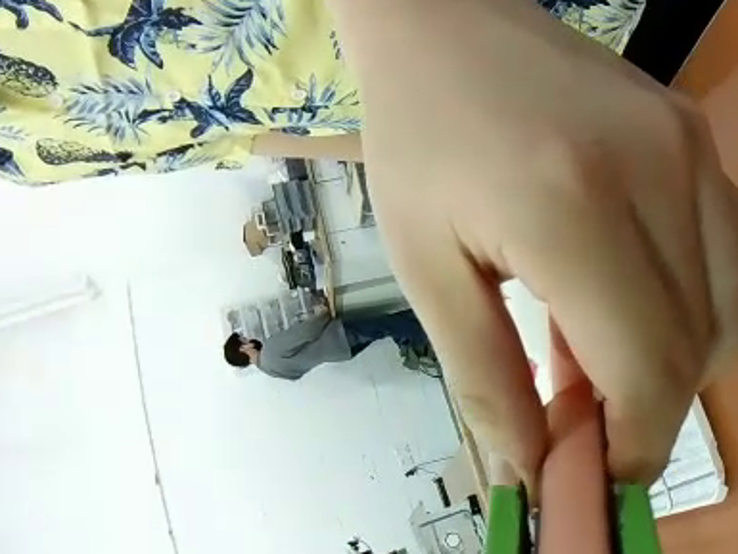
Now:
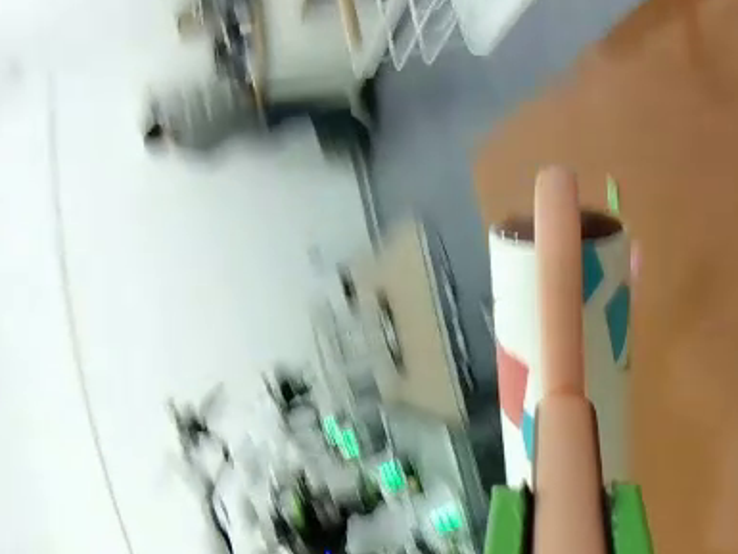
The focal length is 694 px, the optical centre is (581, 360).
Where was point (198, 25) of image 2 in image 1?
[262, 234]
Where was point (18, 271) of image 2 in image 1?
[110, 477]
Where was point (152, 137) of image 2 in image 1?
[232, 348]
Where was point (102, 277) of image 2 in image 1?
[195, 482]
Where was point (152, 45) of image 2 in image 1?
[222, 258]
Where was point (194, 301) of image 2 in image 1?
[288, 504]
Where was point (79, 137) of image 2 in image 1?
[160, 348]
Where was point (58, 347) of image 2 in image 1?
[155, 550]
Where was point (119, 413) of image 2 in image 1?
out of view
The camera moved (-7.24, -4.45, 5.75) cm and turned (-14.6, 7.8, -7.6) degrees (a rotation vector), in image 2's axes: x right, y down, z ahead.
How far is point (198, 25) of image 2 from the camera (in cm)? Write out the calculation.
In image 1: (262, 234)
Lens distortion: too large to triangulate
Estimated depth: about 442.7 cm
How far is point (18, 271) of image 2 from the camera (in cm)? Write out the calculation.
In image 1: (110, 477)
Lens distortion: too large to triangulate
Estimated depth: about 411.4 cm
